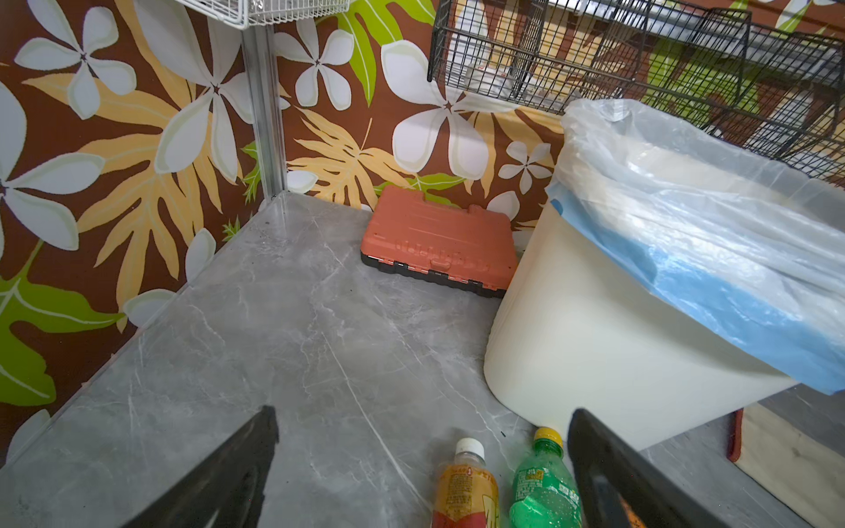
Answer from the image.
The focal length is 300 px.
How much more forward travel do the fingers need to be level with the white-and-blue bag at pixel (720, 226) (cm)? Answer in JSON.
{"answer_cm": 8.6}

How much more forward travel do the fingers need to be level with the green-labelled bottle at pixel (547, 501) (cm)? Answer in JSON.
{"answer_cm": 8.5}

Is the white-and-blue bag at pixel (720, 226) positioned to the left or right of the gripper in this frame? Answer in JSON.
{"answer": "right"}

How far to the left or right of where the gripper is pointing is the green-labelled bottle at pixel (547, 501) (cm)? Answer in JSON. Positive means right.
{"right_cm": 11.5}

